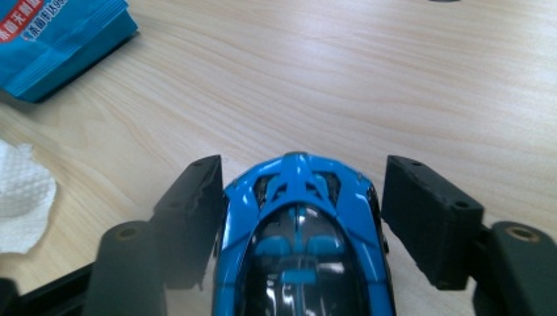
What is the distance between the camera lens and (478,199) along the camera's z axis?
0.133m

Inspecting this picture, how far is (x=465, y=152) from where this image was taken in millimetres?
148

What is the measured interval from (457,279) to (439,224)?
0.048ft

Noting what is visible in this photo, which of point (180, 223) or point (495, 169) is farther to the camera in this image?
point (495, 169)

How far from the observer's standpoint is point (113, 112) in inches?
8.14

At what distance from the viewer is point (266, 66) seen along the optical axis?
21.2 centimetres

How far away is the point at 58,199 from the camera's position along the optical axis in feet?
0.551

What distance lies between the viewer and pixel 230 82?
0.208m

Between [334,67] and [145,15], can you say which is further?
[145,15]

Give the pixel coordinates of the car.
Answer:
[305,237]

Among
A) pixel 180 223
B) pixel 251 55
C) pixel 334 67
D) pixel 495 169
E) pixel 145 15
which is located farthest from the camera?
pixel 145 15

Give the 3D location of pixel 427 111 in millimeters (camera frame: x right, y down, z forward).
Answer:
(88, -27, 167)

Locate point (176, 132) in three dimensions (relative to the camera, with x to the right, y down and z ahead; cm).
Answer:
(-6.6, -1.6, 18.6)

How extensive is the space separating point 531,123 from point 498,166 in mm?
37

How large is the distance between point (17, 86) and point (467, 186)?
0.291 meters

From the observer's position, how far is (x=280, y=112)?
0.601 feet

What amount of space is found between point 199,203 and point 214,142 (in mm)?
108

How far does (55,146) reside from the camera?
0.194m
